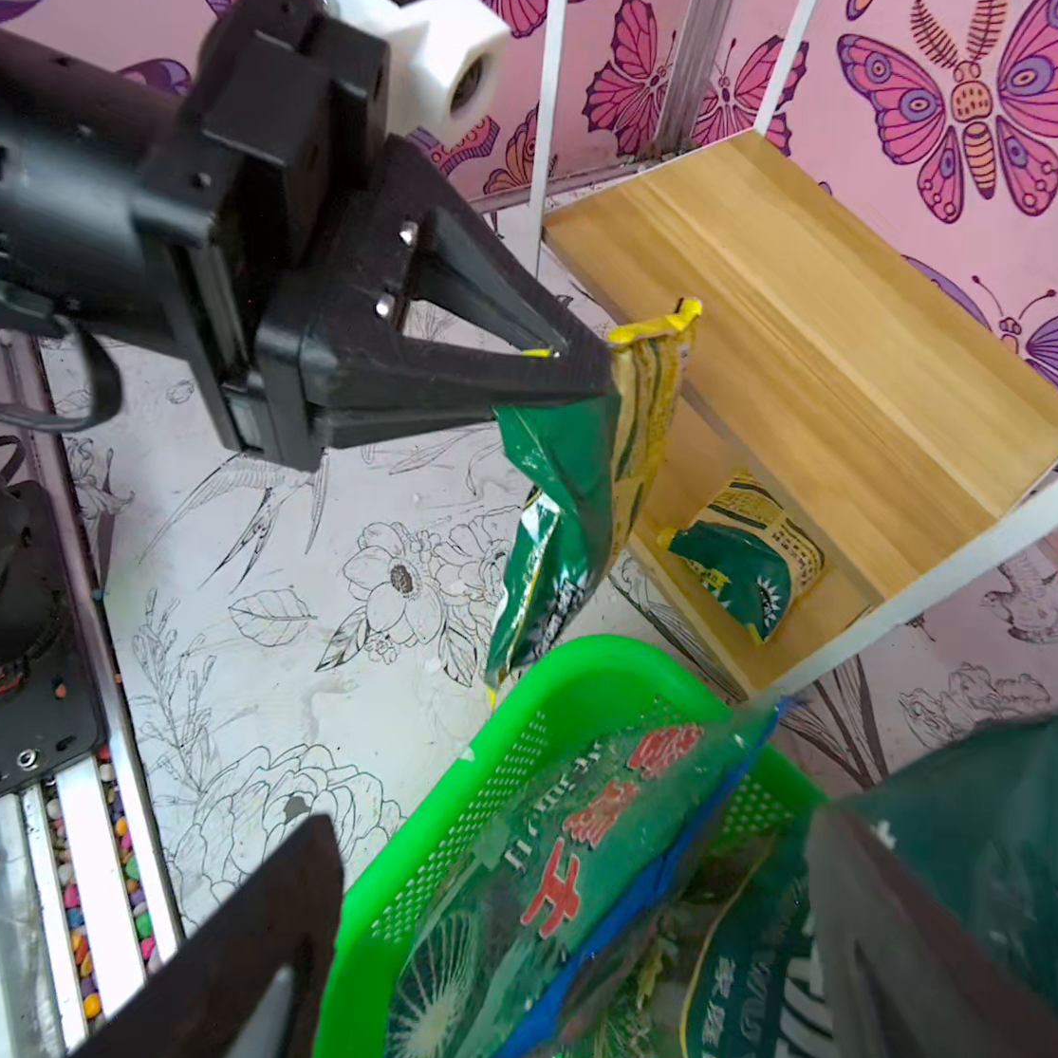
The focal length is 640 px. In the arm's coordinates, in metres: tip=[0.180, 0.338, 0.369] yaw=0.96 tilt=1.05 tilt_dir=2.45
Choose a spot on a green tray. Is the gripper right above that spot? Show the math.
Green tray: pixel (575, 679)
Spot straight below the gripper: (508, 903)
Offset right in the image ≈ 0.036 m
Offset up in the image ≈ 0.108 m
Image right, in the arm's axes = (cos(yaw), sin(yaw)) = (cos(0.96), sin(0.96)) = (0.574, 0.819)
Image up, in the arm's axes = (-sin(yaw), cos(yaw)) = (-0.819, 0.574)
Move = offset right × image right + offset up × image up = 0.036 × (0.574, 0.819) + 0.108 × (-0.819, 0.574) = (-0.068, 0.091) m
Goal = tip + move = (0.180, 0.338) + (-0.068, 0.091) = (0.112, 0.429) m
Distance to move = √((-0.068)² + 0.091²) = 0.114 m
Lined up (within 0.02 m)? 0.114 ≥ 0.02, so no
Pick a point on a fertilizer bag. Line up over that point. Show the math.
Fertilizer bag: pixel (567, 512)
Spot straight below the gripper: (508, 903)
Offset right in the image ≈ 0.001 m
Offset up in the image ≈ 0.085 m
Image right, in the arm's axes = (cos(yaw), sin(yaw)) = (cos(0.96), sin(0.96)) = (0.574, 0.819)
Image up, in the arm's axes = (-sin(yaw), cos(yaw)) = (-0.819, 0.574)
Move = offset right × image right + offset up × image up = 0.001 × (0.574, 0.819) + 0.085 × (-0.819, 0.574) = (-0.069, 0.050) m
Goal = tip + move = (0.180, 0.338) + (-0.069, 0.050) = (0.111, 0.388) m
Distance to move = √((-0.069)² + 0.050²) = 0.085 m
Already lined up (within 0.02 m)? 0.085 ≥ 0.02, so no
